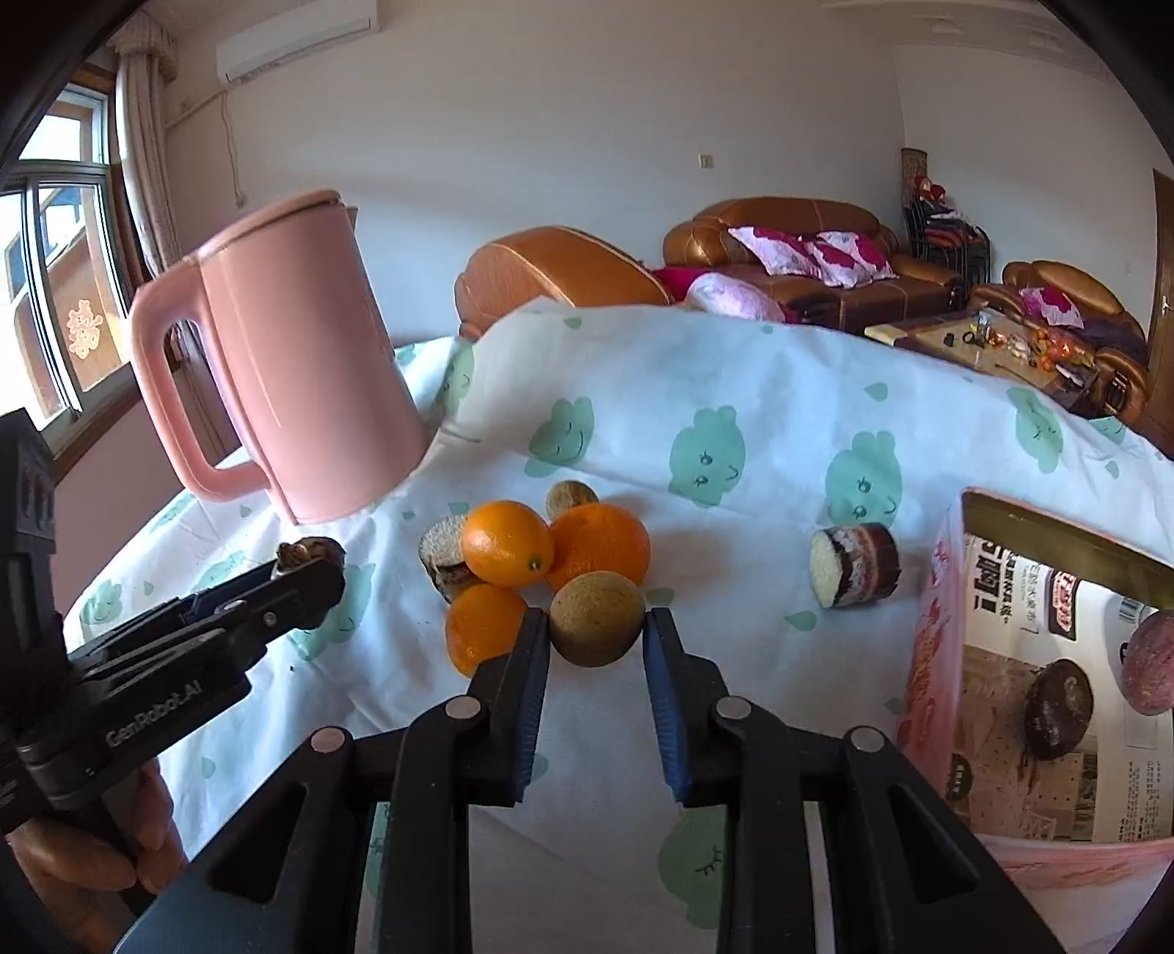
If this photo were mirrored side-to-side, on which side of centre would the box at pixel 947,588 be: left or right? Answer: left
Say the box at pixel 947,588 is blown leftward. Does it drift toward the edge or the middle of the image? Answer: the middle
